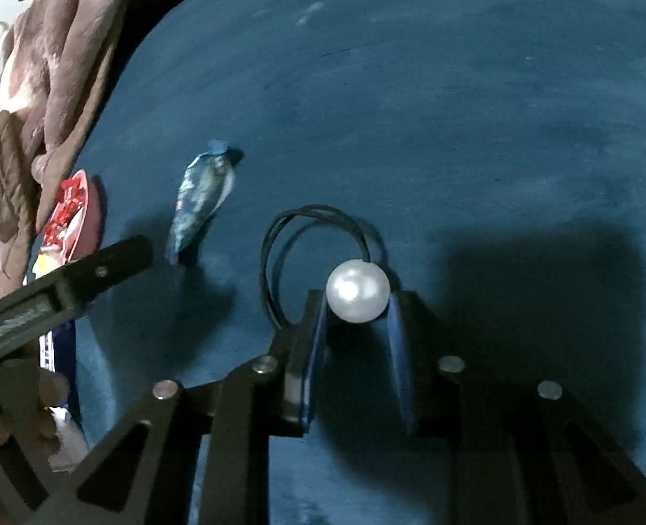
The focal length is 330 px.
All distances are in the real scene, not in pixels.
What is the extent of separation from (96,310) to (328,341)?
235mm

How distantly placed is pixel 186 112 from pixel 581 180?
27.6 cm

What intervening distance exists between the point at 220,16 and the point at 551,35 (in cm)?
31.6

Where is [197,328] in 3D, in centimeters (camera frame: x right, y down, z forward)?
(-7.2, 3.9, 17.7)

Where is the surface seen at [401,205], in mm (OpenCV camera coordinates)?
(34, -24, 136)

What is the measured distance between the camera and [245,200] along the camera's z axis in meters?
0.179

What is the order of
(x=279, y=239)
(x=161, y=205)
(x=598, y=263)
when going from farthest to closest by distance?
(x=161, y=205) → (x=279, y=239) → (x=598, y=263)

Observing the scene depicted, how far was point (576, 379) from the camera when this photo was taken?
0.088 m

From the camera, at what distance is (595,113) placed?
0.318 feet

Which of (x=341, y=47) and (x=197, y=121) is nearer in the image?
(x=341, y=47)

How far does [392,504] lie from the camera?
0.358 ft

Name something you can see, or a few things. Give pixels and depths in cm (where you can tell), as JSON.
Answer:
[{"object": "black elastic hair tie", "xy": [284, 237]}, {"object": "blue velvet seat", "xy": [492, 125], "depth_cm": 12.2}, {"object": "dish", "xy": [93, 211], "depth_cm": 26.1}, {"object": "wrapper", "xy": [199, 200], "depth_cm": 18.5}, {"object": "white pearl bead", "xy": [357, 292], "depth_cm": 12.3}]

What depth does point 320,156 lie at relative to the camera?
6.38 inches

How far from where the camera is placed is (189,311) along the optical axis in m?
0.183

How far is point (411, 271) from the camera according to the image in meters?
0.128

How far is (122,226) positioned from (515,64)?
1.010 ft

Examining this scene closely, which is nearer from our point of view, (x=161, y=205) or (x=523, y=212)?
(x=523, y=212)

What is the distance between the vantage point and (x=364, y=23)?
6.72 inches
